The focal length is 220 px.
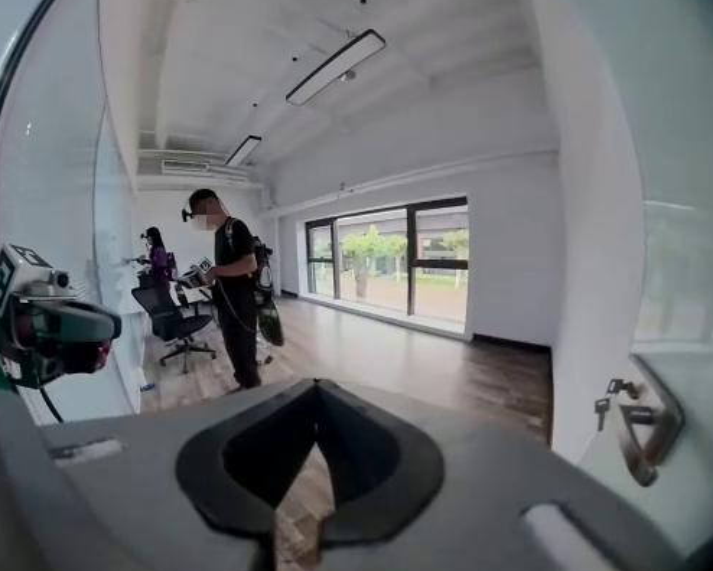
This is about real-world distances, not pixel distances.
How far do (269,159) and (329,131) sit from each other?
5.706 feet

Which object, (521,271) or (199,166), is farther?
(199,166)

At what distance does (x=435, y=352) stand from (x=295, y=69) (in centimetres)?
380.9

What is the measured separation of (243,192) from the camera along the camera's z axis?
4695 millimetres

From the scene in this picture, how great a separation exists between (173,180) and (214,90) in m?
2.433

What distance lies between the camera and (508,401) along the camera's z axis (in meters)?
1.508

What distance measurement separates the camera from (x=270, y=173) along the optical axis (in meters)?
5.125

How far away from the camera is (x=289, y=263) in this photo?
5107 mm

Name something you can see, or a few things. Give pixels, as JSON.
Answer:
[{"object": "handle", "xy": [644, 430]}]

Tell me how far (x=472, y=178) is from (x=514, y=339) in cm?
190.0

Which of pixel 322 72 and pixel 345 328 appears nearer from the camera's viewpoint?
pixel 322 72

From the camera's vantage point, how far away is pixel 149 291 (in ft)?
5.728

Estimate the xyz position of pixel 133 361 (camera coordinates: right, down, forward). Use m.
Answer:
(-2.050, 0.771, 1.376)

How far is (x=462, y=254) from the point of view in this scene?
2766 millimetres

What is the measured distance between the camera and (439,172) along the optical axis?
2.494 m

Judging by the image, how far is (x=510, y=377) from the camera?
1810mm

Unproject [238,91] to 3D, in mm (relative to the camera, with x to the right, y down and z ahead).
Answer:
(-1524, -2687, 2071)
